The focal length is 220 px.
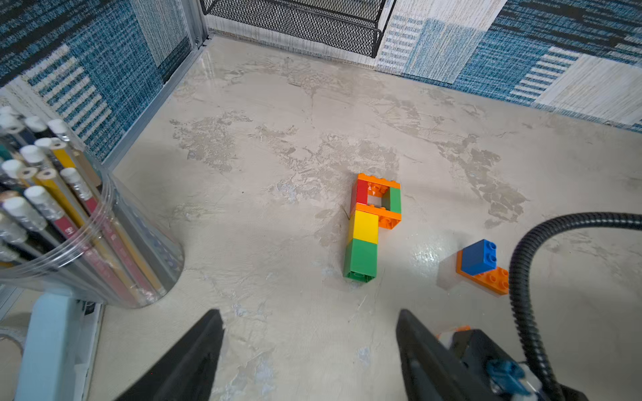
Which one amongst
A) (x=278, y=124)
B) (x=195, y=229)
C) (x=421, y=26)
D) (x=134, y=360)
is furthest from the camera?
(x=421, y=26)

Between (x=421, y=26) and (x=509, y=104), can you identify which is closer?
(x=421, y=26)

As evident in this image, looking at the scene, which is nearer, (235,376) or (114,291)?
(114,291)

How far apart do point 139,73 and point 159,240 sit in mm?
337

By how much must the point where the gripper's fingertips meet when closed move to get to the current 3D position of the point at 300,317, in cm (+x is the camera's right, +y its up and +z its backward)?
(-1.1, -8.2, -16.2)

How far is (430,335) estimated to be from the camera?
0.077 m

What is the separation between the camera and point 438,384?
6.8 centimetres

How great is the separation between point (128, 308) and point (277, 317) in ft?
0.520

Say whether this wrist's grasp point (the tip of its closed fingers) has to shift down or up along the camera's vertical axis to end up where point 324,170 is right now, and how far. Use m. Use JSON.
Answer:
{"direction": "up", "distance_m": 0.087}

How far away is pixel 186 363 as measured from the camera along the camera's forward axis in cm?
6.7

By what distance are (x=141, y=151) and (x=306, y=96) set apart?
0.987ft

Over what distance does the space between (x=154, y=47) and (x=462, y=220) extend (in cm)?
61.0

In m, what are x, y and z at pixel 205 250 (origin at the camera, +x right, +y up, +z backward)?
(-0.131, -0.065, -0.281)

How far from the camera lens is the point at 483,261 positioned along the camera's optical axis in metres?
0.271

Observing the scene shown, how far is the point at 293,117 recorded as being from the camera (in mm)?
422

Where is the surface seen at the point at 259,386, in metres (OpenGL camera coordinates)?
(-0.050, -0.178, -0.222)

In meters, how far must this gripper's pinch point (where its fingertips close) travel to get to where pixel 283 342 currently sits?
0.181

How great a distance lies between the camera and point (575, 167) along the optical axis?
45.0 cm

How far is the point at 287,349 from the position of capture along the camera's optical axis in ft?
0.787

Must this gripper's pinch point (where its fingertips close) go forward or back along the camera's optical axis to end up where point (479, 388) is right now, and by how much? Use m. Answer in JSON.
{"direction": "back", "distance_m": 0.037}

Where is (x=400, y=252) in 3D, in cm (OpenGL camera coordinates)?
(12.4, -7.6, -31.1)

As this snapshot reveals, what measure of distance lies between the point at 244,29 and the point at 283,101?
0.249m

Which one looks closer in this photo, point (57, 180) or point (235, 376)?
point (57, 180)

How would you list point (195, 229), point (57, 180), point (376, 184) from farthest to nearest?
point (376, 184) > point (195, 229) > point (57, 180)

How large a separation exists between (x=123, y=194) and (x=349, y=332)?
0.253 m

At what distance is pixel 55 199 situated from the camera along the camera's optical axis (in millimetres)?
119

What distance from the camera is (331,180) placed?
1.179 ft
